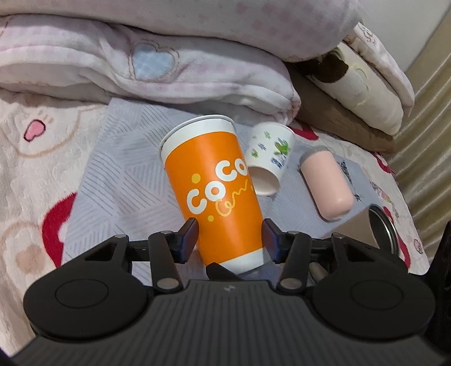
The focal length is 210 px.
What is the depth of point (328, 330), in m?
0.038
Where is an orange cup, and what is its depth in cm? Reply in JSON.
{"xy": [201, 155], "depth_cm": 15.4}
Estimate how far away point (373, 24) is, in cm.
65.3
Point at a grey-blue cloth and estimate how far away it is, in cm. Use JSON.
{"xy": [126, 194], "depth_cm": 19.2}
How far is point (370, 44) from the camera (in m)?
0.364
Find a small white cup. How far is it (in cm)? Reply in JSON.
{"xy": [271, 140], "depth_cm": 25.3}
